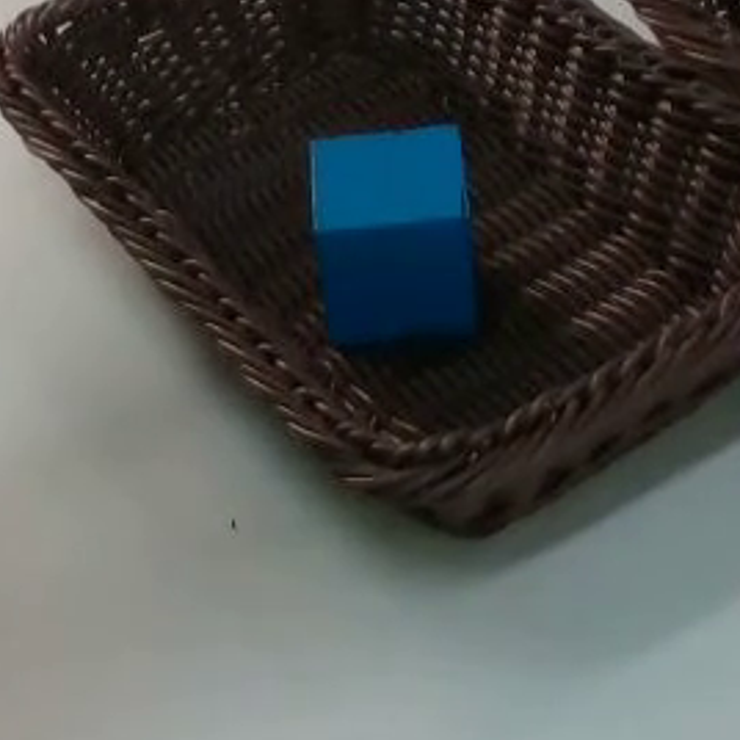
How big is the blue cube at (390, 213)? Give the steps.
Actual span ≈ 6.7 cm
Edge pixels: (383, 133), (403, 339)
Span in pixels = √((403 − 383)² + (339 − 133)²) = 207 px
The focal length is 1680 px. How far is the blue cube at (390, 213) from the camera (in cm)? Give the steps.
Depth = focal length × actual span / span in pixels = 1680 × 6.7 / 207 = 54.4 cm
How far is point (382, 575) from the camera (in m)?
0.510
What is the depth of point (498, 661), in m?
0.485
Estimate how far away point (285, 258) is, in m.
0.597
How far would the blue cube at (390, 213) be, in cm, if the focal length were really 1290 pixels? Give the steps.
Depth = focal length × actual span / span in pixels = 1290 × 6.7 / 207 = 41.8 cm
